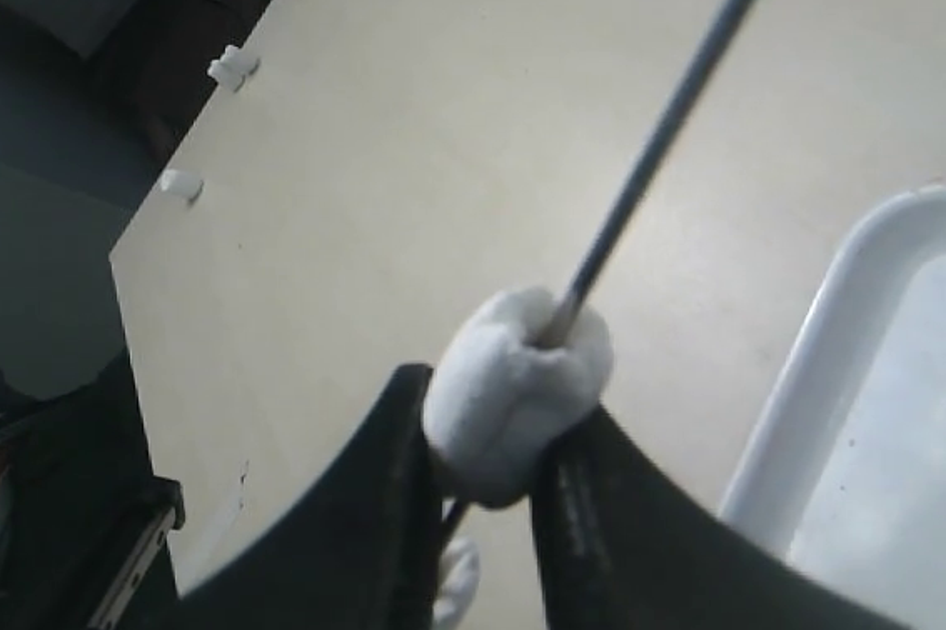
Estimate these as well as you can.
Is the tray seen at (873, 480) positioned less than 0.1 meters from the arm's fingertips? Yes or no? no
